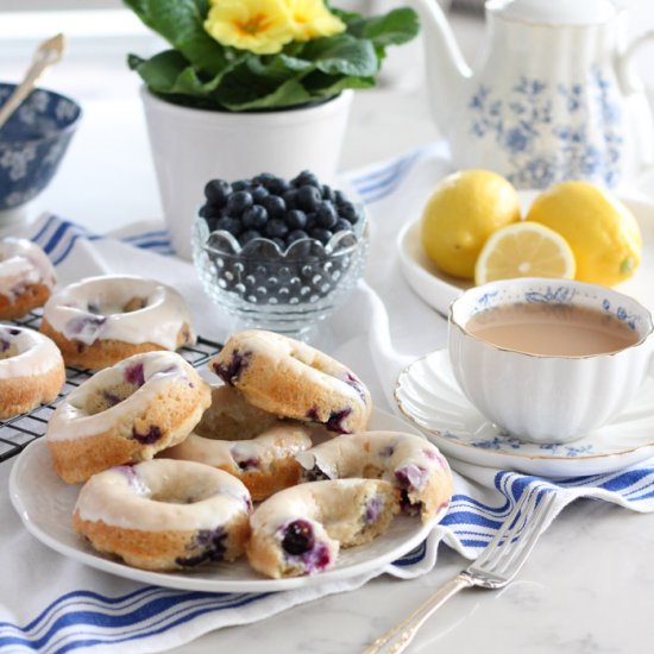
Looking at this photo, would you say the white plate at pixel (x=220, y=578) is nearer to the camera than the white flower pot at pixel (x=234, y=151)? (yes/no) Yes
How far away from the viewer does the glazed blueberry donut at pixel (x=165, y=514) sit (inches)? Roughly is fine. Approximately 30 in.
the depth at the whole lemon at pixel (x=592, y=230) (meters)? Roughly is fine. Its depth is about 1.03 m.
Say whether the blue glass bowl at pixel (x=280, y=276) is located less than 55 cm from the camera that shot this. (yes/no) No
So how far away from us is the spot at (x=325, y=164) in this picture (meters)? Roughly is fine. Somewhere near 1.16 m.
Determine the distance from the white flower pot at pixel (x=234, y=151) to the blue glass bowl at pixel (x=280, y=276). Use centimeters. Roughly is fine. 15 cm
